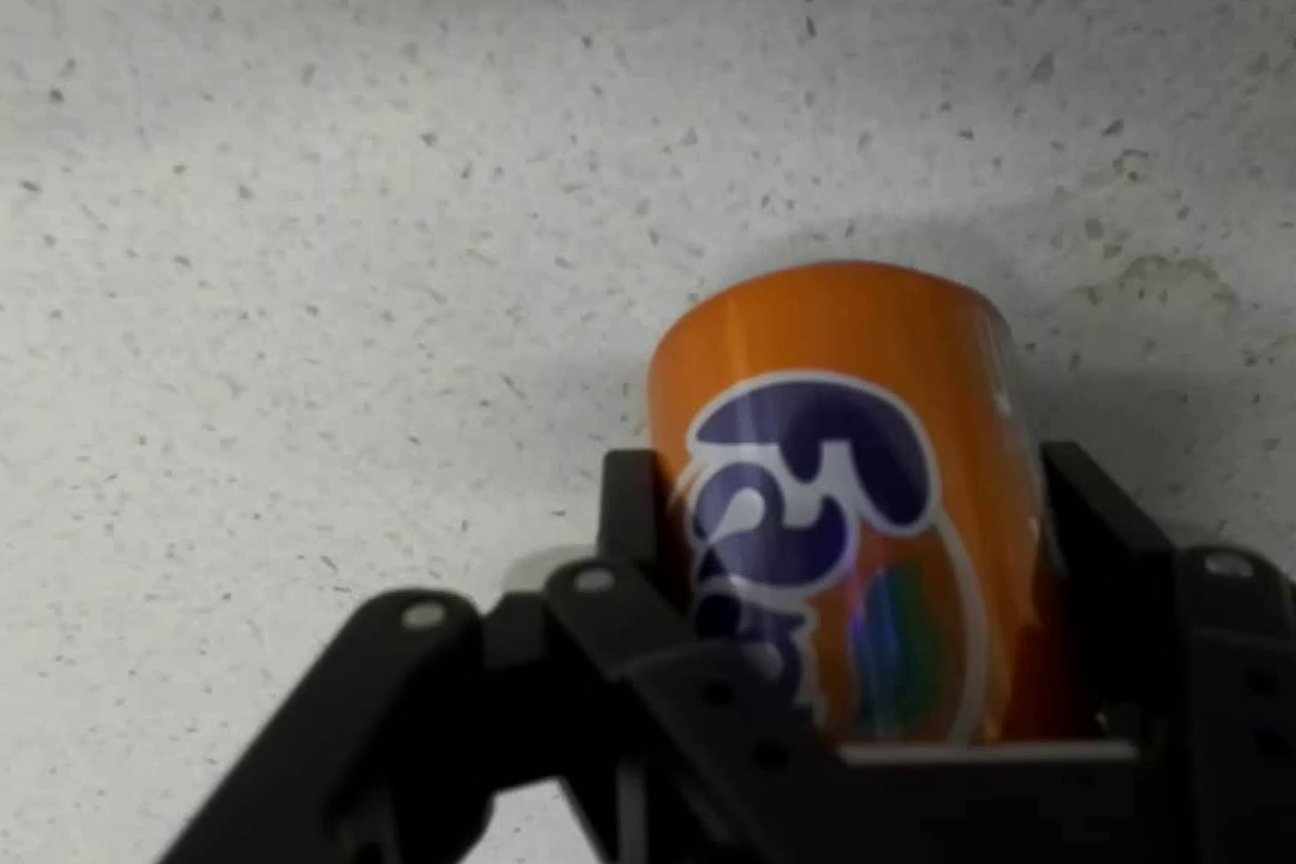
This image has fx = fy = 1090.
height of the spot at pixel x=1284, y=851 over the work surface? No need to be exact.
13 cm
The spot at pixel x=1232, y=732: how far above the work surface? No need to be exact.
11 cm
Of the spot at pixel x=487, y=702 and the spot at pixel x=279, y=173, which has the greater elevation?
the spot at pixel x=487, y=702
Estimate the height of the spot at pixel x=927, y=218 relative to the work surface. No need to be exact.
0 cm
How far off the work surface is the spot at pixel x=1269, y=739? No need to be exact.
11 cm
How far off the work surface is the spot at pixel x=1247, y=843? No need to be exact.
13 cm
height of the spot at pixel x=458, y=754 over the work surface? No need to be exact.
10 cm
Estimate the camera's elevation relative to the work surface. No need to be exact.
17 cm
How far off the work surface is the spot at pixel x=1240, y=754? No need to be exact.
12 cm
